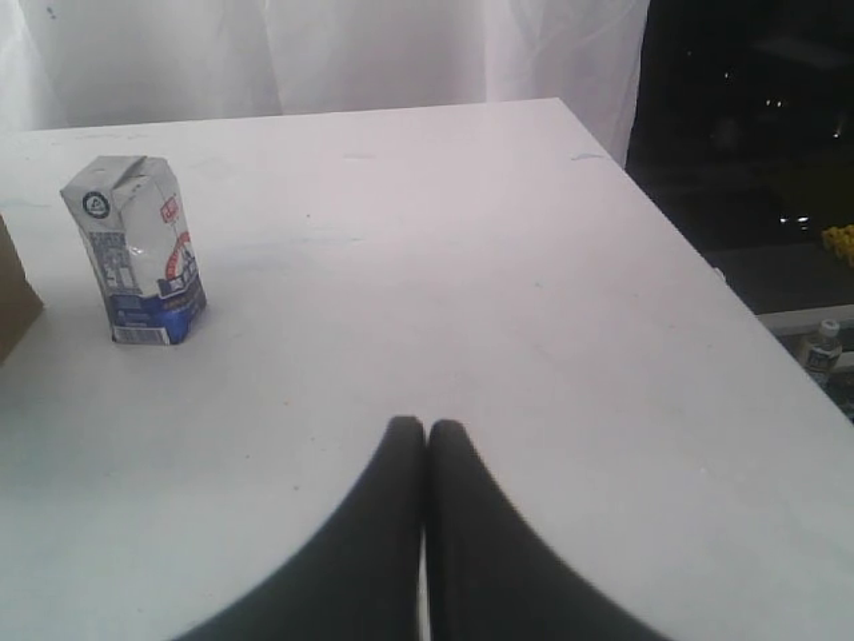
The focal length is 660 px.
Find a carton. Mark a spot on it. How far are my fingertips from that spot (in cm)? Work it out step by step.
Where the fingertips would meet: at (422, 464), depth: about 12.0 cm
Carton: at (135, 253), depth: about 36.3 cm
Forward = object depth - fingertip depth = 36.3 - 12.0 = 24.3 cm
Right of the fingertips: about -15.9 cm
Down from the fingertips: about -5.2 cm
Total distance = sqrt(forward^2 + right^2 + down^2) = sqrt(24.3^2 + (-15.9)^2 + (-5.2)^2) = 29.5 cm
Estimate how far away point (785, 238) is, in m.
2.35
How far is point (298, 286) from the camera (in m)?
0.44
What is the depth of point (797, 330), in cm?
188.2
